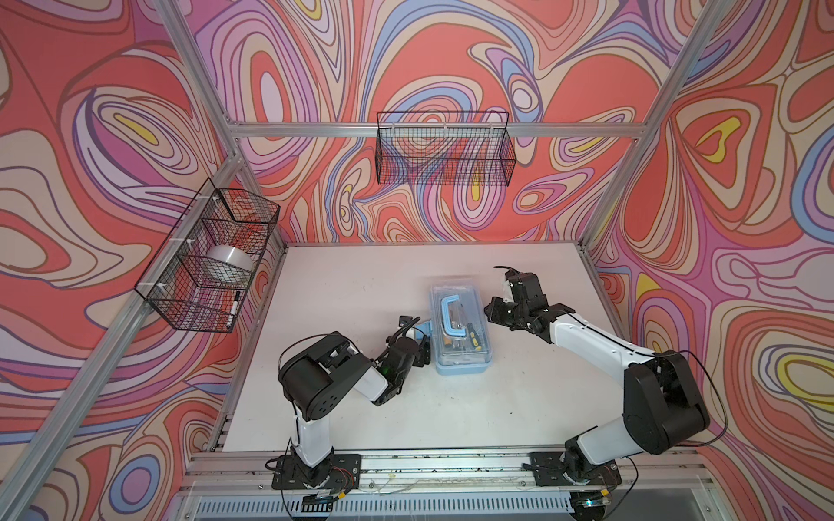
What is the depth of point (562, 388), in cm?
88.2
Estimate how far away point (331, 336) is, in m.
0.564
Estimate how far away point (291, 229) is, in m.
1.222
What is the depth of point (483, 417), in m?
0.832
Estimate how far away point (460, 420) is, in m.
0.831
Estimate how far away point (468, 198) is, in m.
1.141
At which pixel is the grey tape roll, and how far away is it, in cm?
(230, 263), 73.0 cm
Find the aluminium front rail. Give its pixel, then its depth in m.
(447, 483), 0.734 m
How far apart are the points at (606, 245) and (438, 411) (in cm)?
84.6
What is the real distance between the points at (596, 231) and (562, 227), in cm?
11.9
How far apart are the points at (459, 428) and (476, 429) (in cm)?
4.3
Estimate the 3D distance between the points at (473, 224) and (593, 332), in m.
0.728
